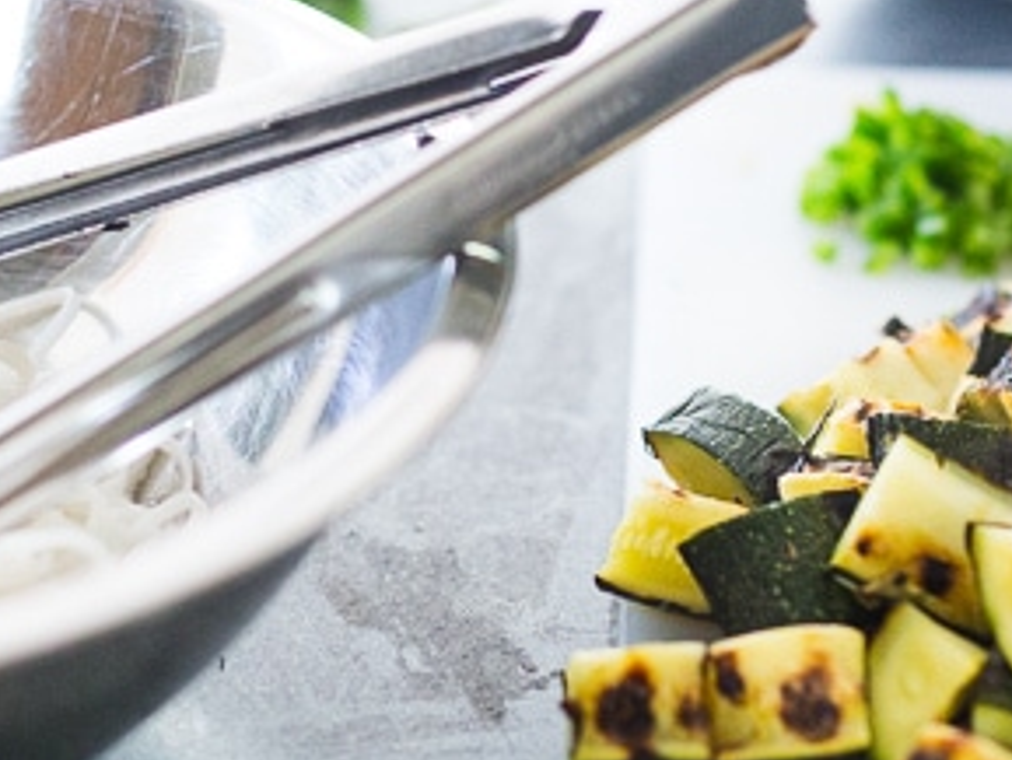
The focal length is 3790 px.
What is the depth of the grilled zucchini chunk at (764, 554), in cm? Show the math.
Edge pixels: (678, 549), (873, 617)
True size ≈ 2.9 cm
Apparent size = √((873 − 678)² + (617 − 549)²) = 207 px
Distance = focal length × true size ÷ apparent size = 3790 × 2.9 ÷ 207 = 53.1 cm
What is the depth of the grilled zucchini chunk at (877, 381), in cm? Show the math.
Edge pixels: (780, 399), (971, 363)
True size ≈ 2.9 cm
Apparent size = √((971 − 780)² + (399 − 363)²) = 194 px
Distance = focal length × true size ÷ apparent size = 3790 × 2.9 ÷ 194 = 56.7 cm
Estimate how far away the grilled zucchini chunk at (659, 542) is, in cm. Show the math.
Edge pixels: (688, 491), (648, 605)
True size ≈ 1.7 cm
Apparent size = √((688 − 648)² + (605 − 491)²) = 121 px
Distance = focal length × true size ÷ apparent size = 3790 × 1.7 ÷ 121 = 53.2 cm
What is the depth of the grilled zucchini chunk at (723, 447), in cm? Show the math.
Edge pixels: (643, 430), (778, 494)
True size ≈ 2.2 cm
Apparent size = √((778 − 643)² + (494 − 430)²) = 149 px
Distance = focal length × true size ÷ apparent size = 3790 × 2.2 ÷ 149 = 56.0 cm
